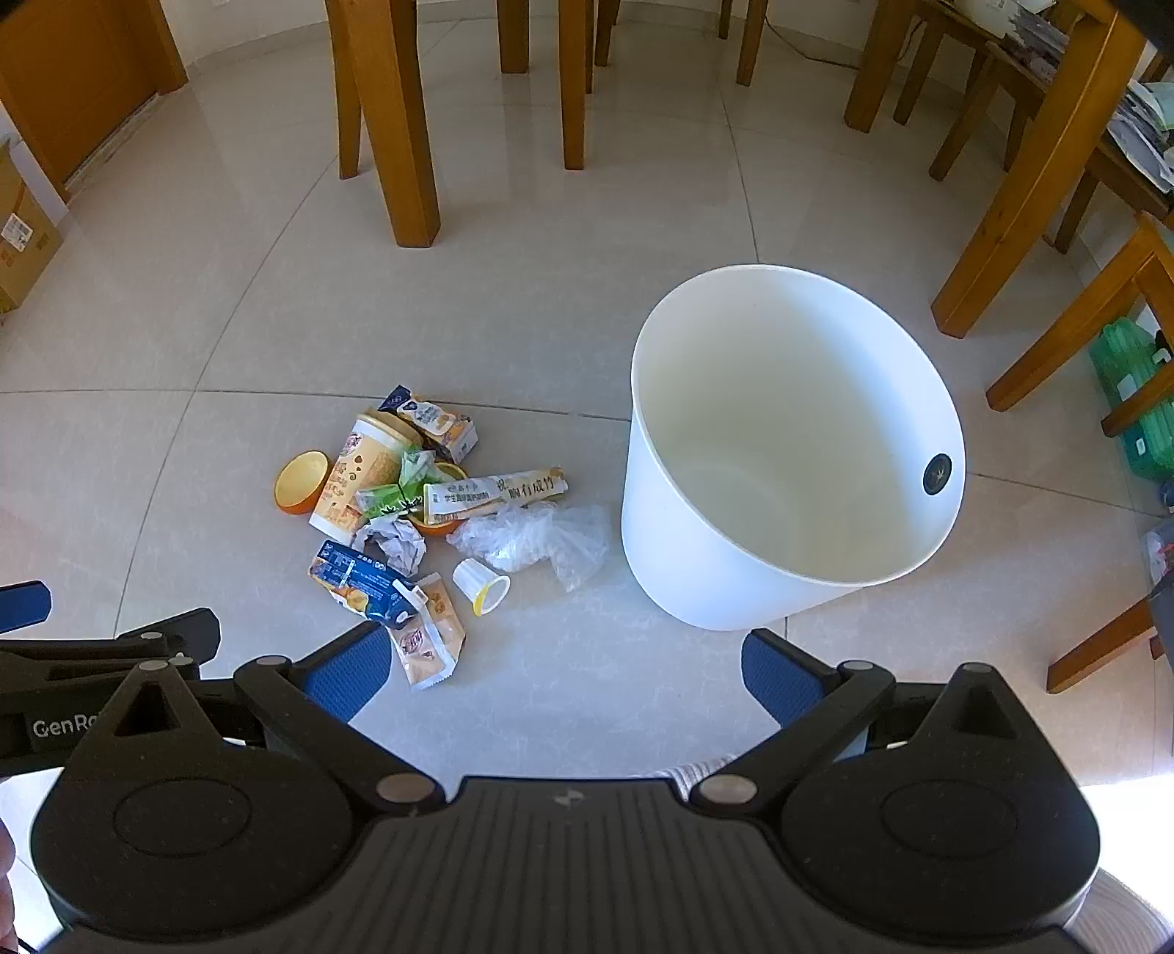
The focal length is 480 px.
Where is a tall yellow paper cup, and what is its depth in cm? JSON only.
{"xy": [360, 470], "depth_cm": 42.4}
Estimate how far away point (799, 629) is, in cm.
45.3
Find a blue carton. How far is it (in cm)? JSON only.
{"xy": [364, 580], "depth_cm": 40.2}
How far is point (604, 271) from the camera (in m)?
0.591
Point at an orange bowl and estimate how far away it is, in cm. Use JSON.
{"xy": [301, 481], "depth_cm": 45.1}
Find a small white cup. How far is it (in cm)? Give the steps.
Location: (481, 584)
Edge pixels: (452, 574), (502, 601)
Size in pixels = √((502 − 452)² + (601 − 574)²) = 57 px
Physical size ≈ 5.3 cm
Distance from the camera = focal length × physical size ÷ size in pixels = 480 × 5.3 ÷ 57 = 44.6 cm
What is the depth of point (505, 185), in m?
0.669
